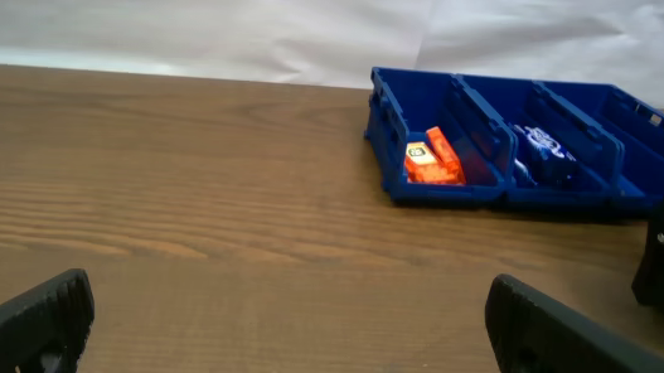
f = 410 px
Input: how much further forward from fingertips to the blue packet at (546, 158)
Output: About 11.8 inches along the axis.
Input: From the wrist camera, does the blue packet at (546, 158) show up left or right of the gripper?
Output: Hmm, right.
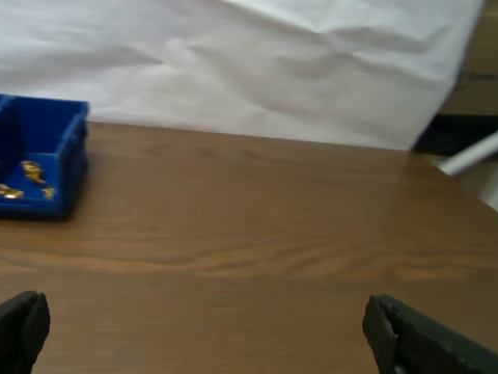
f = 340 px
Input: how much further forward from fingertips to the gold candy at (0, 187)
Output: About 10.3 inches along the axis.
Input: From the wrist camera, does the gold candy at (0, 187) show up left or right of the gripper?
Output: Hmm, left.
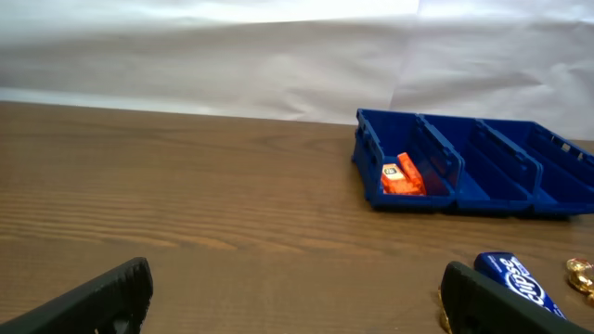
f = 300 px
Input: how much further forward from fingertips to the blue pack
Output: About 6.5 inches along the axis.
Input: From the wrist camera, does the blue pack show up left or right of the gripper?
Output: Hmm, right.
